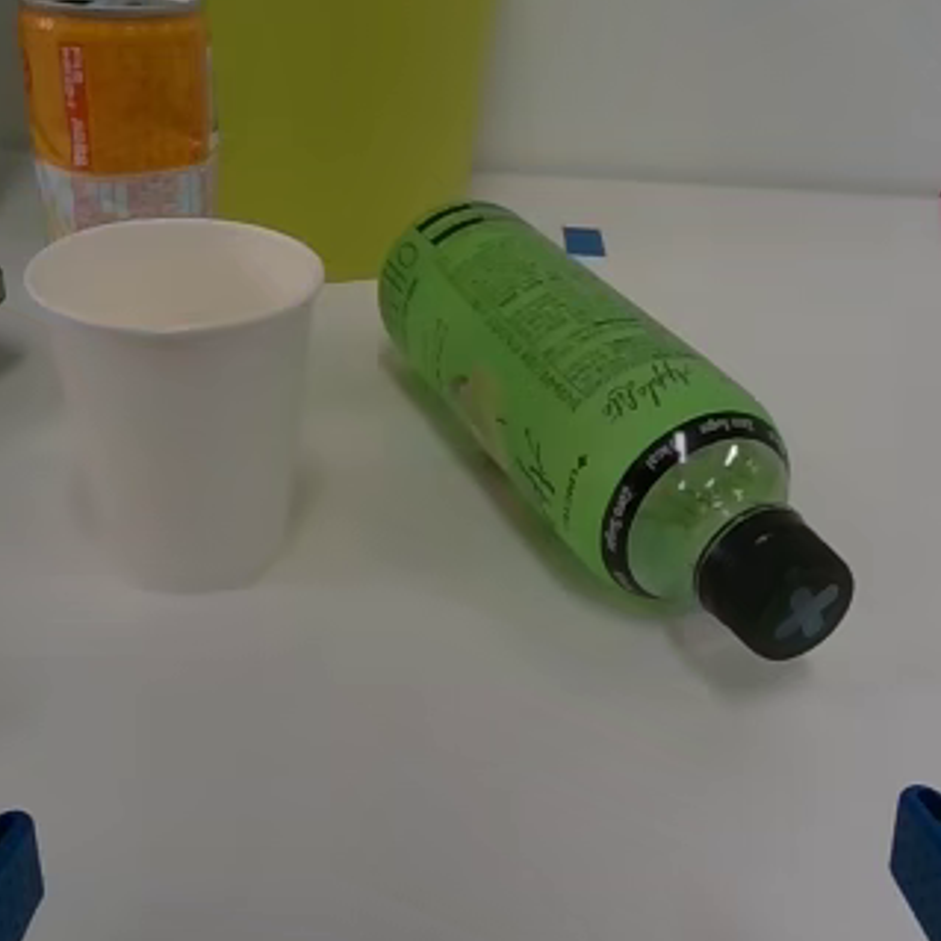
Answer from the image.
If you stuck a marker halfway between the white paper cup at (184,382) and the green label at (553,373), which side of the marker would the white paper cup at (184,382) be on, right or left? Answer: left
If the green bottle at (635,452) were moved slightly rightward in the frame, would it get farther from the white paper cup at (184,382) in the image? Answer: yes
Suppose a toy car drives from the green bottle at (635,452) straight to the photo's right side. Does it have to cross the middle of the photo? Answer: no
